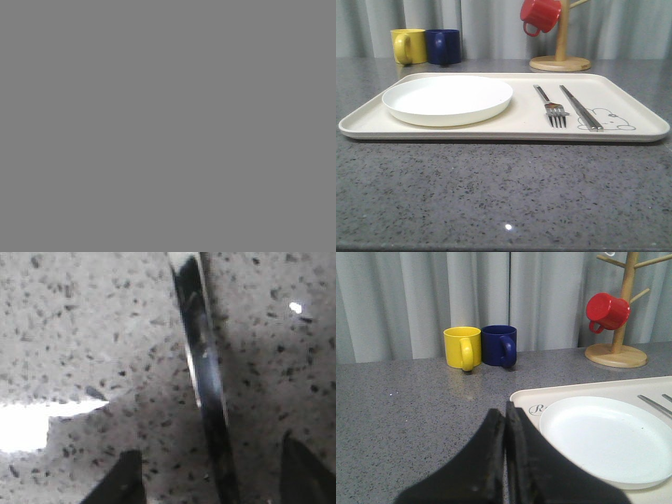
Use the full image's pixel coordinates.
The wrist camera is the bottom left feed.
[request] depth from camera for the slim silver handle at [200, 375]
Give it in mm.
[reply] 128 millimetres.
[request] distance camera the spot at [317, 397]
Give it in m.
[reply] 0.13 metres.
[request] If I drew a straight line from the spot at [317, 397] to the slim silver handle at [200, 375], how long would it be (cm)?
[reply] 3 centimetres.
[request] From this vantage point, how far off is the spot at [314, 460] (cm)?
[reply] 10 centimetres.
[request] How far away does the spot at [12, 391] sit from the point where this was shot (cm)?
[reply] 13 centimetres.
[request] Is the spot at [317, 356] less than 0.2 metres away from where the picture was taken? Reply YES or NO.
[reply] YES.
